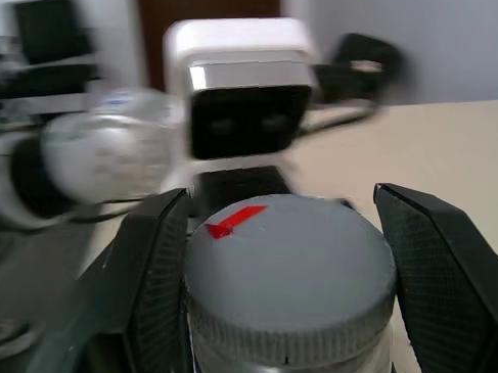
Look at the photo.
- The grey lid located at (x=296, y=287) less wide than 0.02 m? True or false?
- False.
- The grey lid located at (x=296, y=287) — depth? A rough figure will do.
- 0.08 m.
